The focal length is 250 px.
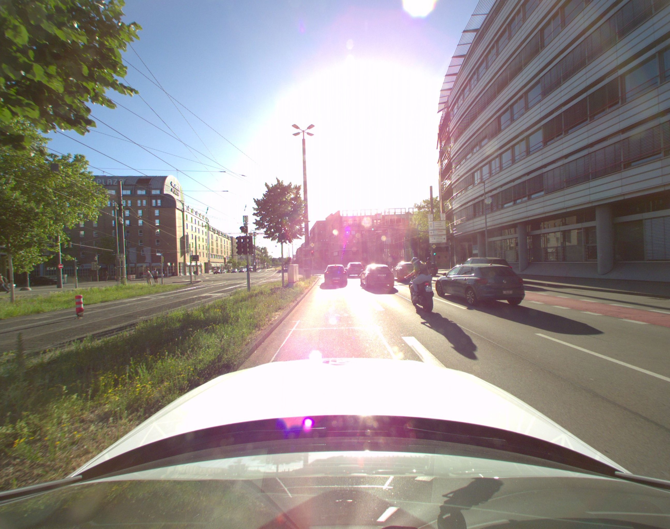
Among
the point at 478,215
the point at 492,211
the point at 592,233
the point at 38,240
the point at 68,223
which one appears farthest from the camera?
the point at 68,223

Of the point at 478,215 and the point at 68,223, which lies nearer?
the point at 478,215

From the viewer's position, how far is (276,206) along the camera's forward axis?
12.5m

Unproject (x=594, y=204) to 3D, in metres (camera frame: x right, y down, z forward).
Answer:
(14.45, -3.27, 14.22)

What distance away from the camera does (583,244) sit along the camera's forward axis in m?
16.0

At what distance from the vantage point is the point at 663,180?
11.3 metres

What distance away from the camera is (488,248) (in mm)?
23301

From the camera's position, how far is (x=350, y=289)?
14784 millimetres

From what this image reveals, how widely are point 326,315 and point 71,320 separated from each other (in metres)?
8.99

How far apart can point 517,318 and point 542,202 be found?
51.2 feet

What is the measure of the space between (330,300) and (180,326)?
17.8ft

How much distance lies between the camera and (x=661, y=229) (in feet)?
40.2

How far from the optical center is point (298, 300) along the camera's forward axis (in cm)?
976

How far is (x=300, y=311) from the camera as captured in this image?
797 centimetres

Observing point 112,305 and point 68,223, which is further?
point 68,223

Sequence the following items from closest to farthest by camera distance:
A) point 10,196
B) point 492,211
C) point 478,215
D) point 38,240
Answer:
1. point 10,196
2. point 38,240
3. point 492,211
4. point 478,215

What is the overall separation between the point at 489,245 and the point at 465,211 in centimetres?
476

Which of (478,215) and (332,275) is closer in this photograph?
(332,275)

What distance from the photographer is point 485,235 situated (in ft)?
86.2

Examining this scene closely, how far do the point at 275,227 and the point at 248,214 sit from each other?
2860 mm

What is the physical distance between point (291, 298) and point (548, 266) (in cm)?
1906

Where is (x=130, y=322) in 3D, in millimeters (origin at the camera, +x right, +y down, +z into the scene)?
(-6822, 1911, 8179)

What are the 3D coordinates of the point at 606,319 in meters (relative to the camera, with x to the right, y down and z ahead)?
(6.84, 1.43, 6.43)
